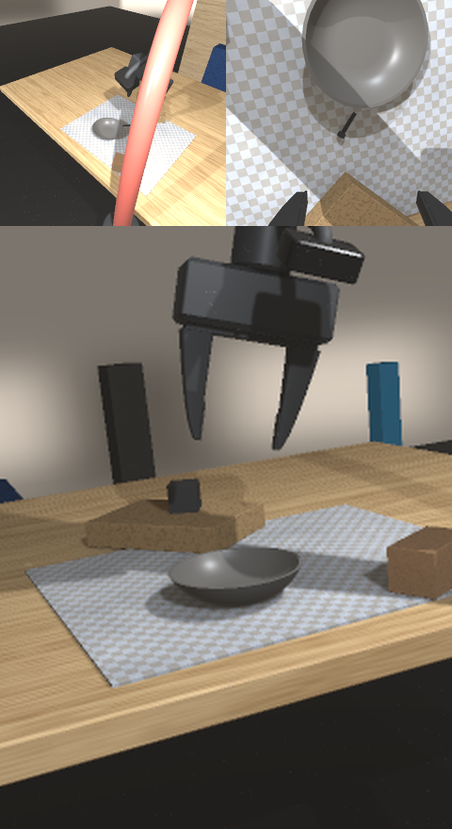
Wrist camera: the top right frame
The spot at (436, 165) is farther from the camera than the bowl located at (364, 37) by 6.7 cm.
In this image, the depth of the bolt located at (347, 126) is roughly 27.5 cm.
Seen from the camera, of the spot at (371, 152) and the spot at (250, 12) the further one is the spot at (371, 152).
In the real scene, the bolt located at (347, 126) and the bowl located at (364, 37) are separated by 8.7 cm, point to point.
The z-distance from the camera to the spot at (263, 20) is 23.7 cm.
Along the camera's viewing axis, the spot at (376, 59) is 26.6 cm out.
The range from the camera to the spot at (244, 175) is 26.6 cm.
